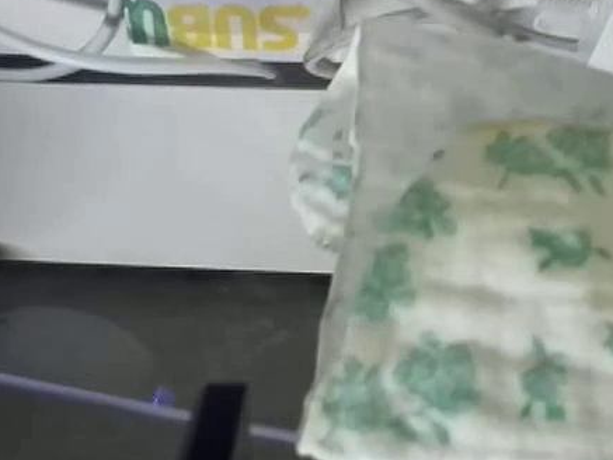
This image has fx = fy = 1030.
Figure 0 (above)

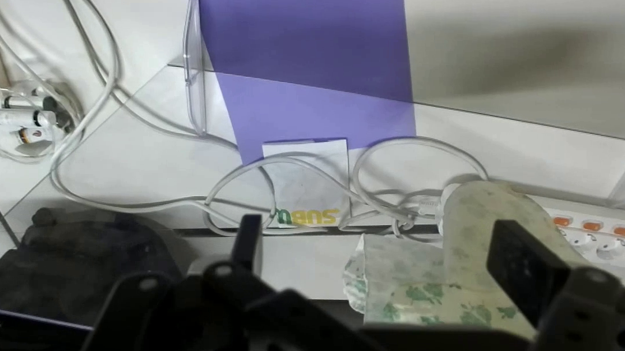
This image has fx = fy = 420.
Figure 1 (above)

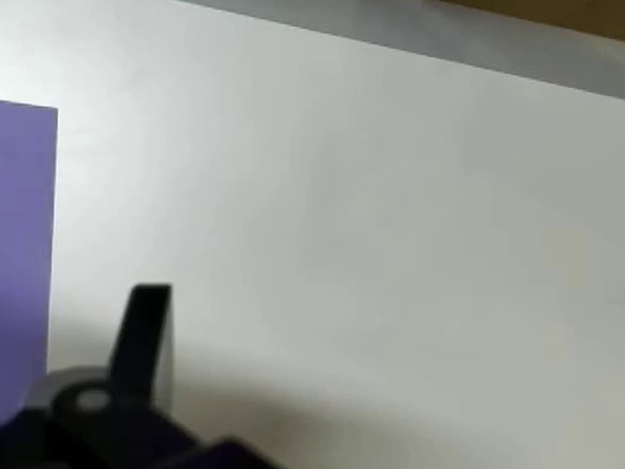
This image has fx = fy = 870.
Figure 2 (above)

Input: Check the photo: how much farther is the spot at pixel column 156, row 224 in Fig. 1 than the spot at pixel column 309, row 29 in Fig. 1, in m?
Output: That's about 0.200m.
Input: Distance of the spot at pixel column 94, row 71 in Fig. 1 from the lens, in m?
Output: 0.603m from the camera.
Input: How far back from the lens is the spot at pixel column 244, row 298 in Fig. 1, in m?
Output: Somewhere near 0.102m.
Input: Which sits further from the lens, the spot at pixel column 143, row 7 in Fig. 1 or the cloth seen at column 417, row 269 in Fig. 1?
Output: I think the spot at pixel column 143, row 7 in Fig. 1.
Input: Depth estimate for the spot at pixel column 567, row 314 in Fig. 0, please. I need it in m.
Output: The camera is 0.170m from the spot at pixel column 567, row 314 in Fig. 0.
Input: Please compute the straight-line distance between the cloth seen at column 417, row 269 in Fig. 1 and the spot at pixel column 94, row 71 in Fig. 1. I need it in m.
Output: Just about 0.525m.
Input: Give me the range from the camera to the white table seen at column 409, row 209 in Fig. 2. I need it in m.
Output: I'd estimate 0.607m.
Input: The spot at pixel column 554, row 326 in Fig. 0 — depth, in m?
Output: Looks like 0.170m.
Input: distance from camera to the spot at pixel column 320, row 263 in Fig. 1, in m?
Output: 0.747m from the camera.
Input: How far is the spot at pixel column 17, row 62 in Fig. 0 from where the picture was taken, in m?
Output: 0.630m.
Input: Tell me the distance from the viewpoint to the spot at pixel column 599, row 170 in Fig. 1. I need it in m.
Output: I'd say 0.597m.
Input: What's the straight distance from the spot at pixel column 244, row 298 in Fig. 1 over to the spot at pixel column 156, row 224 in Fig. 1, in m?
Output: Roughly 0.694m.
